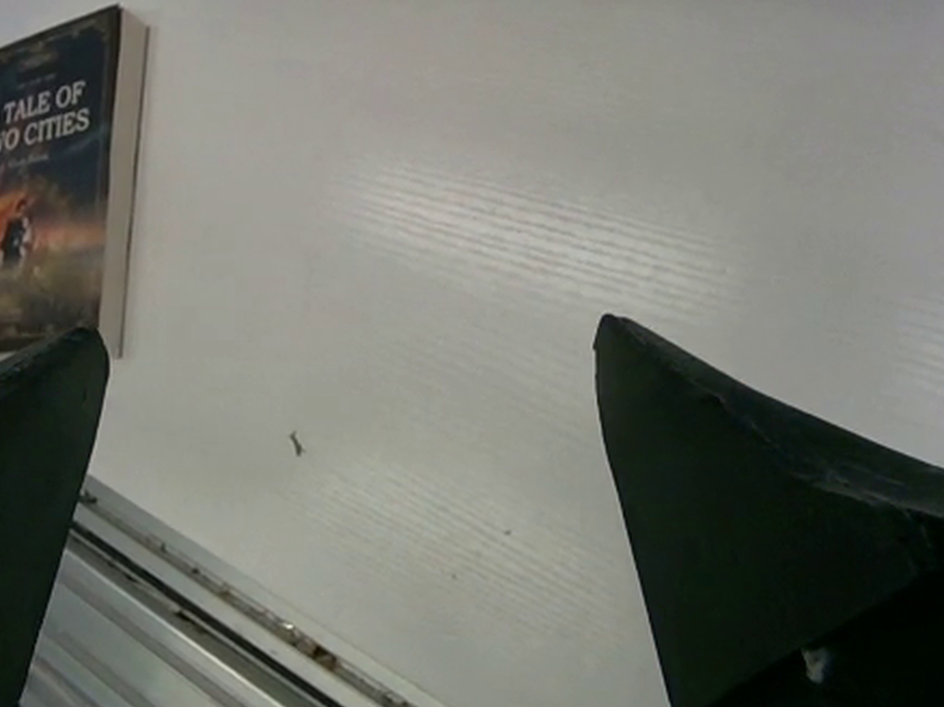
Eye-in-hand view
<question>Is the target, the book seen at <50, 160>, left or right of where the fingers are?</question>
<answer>left</answer>
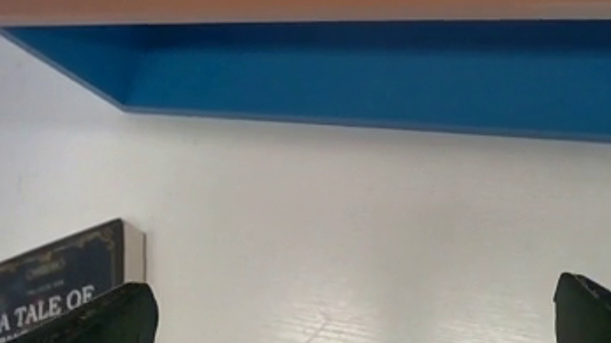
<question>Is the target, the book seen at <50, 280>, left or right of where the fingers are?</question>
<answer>left</answer>
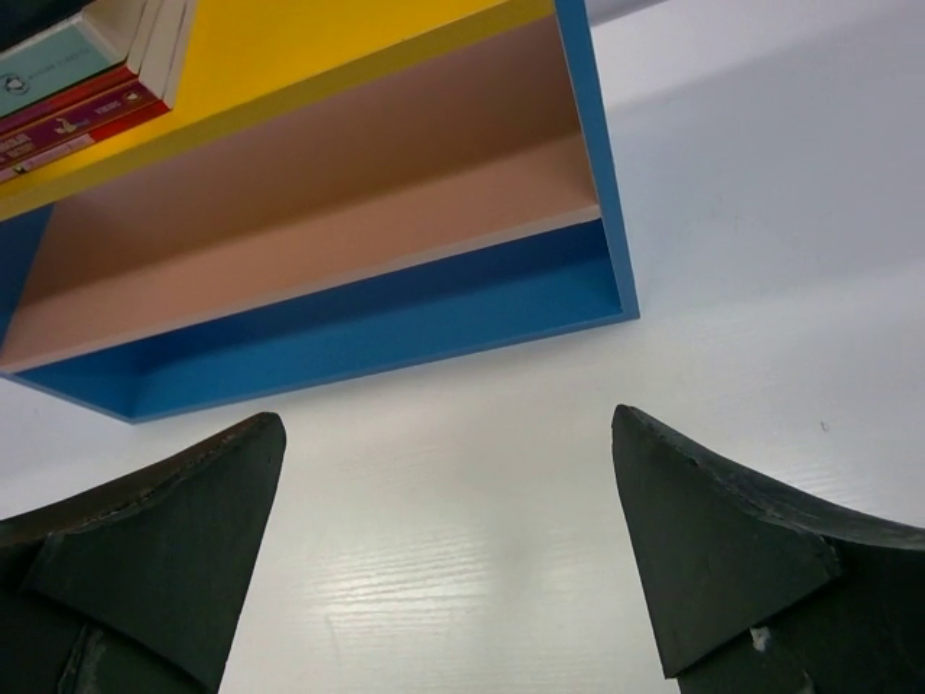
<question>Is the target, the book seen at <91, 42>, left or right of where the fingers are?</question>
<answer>left</answer>
